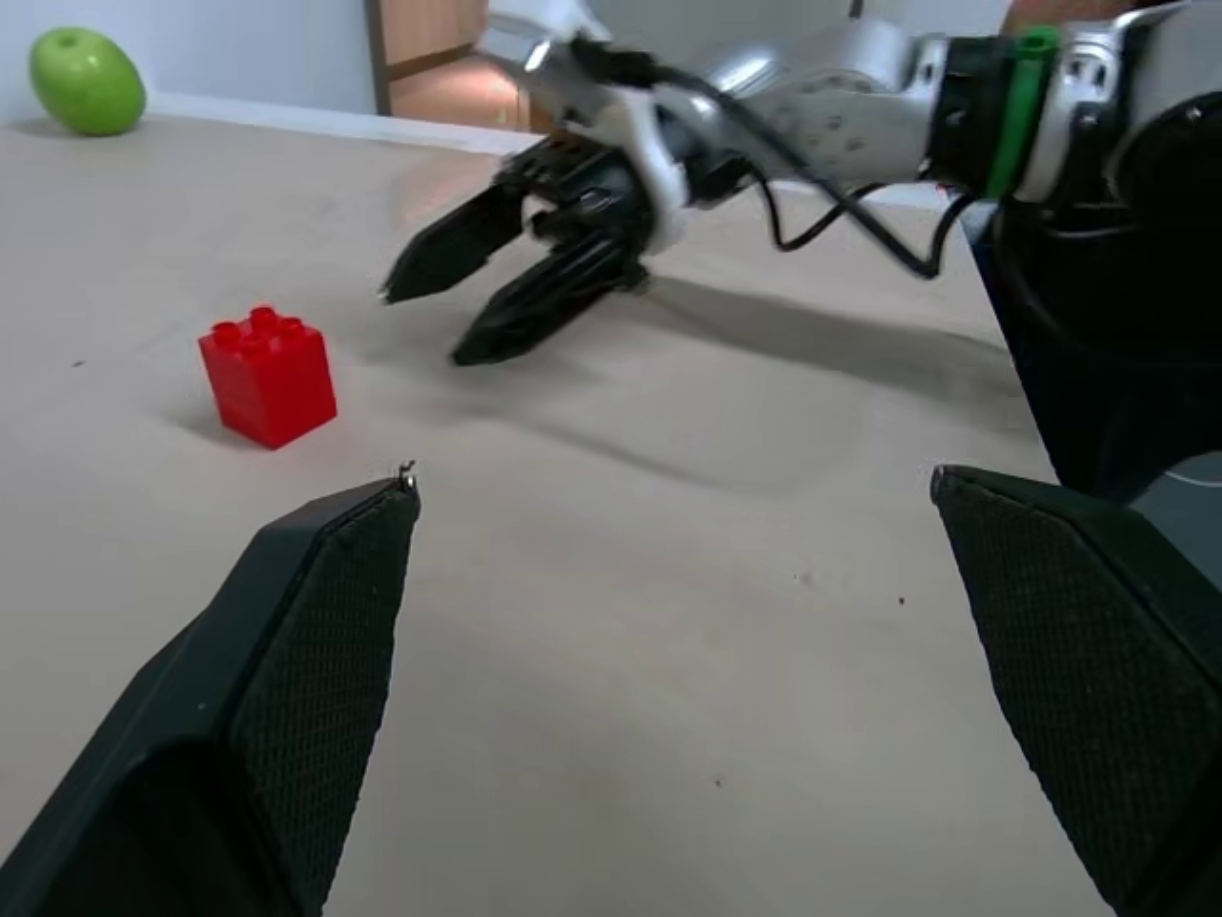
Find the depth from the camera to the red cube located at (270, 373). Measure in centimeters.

26.6

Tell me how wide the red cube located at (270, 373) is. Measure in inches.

1.7

